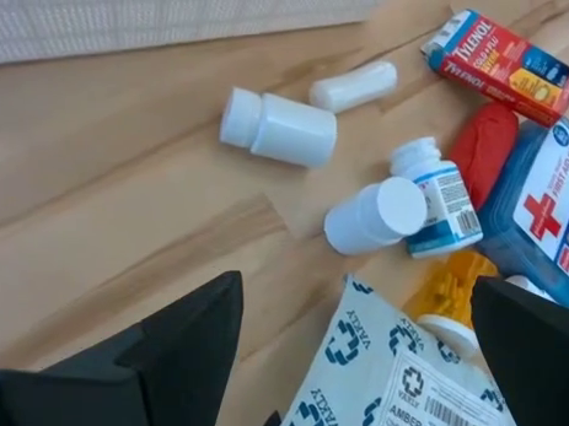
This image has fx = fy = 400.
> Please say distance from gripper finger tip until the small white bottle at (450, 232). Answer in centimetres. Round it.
20 cm.
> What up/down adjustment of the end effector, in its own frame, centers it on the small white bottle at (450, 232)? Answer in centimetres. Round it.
5 cm down.
